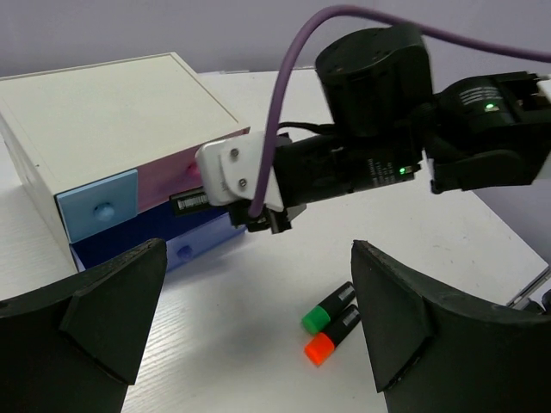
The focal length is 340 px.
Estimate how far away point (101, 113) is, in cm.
36.2
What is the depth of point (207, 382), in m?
0.378
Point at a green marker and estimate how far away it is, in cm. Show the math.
Location: (330, 309)
Endpoints: (323, 300), (337, 316)
Apparent size = sqrt((337 - 323)^2 + (316 - 300)^2) = 21 px
Real size: about 2.8 cm
Distance = focal length * real size / apparent size = 340 * 2.8 / 21 = 45.3 cm
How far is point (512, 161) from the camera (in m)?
0.218
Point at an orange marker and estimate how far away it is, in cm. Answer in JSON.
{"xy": [325, 340], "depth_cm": 43.1}
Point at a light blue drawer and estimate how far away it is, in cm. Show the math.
Location: (95, 206)
Endpoints: (63, 219), (137, 195)
Apparent size = sqrt((137 - 63)^2 + (219 - 195)^2) = 78 px
Real size: about 7.3 cm
Distance = focal length * real size / apparent size = 340 * 7.3 / 78 = 31.8 cm
